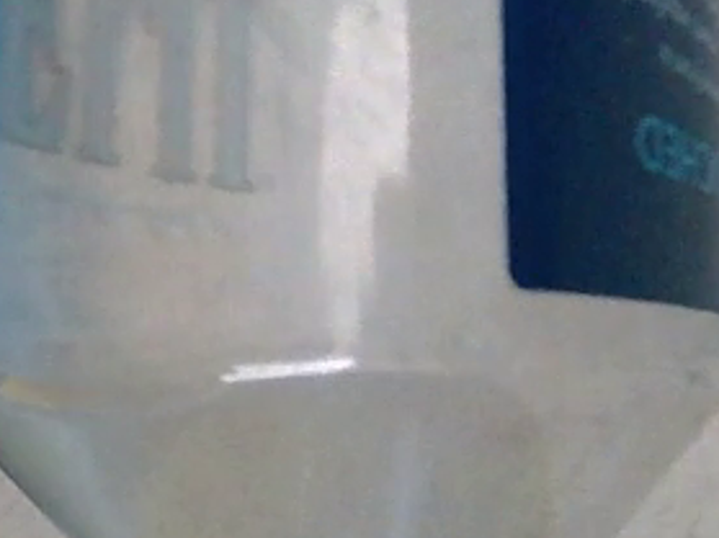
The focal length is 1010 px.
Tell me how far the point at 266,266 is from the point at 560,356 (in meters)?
0.02

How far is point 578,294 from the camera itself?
62 millimetres

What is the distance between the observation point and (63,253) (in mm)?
63

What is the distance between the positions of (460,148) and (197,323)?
1.9cm

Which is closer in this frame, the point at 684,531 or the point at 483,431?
the point at 483,431

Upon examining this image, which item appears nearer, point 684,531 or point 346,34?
point 346,34

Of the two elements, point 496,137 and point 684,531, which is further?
point 684,531

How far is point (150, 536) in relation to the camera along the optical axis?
0.208 feet

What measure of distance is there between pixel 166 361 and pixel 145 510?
0.033ft

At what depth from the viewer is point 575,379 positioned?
62mm

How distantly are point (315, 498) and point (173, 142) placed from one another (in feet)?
0.08

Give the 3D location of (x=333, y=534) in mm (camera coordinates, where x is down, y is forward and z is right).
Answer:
(16, 61, -2)

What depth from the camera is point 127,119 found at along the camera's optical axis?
2.45 inches

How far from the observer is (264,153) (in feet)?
0.20

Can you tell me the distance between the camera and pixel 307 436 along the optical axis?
60 millimetres

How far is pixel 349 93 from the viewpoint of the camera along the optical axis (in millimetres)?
60

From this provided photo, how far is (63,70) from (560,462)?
0.04 meters

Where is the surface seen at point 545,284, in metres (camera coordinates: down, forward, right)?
(0.001, 0.061, 0.011)

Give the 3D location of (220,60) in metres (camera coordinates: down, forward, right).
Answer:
(-0.012, 0.061, -0.008)

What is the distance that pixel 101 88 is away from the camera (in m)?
0.06
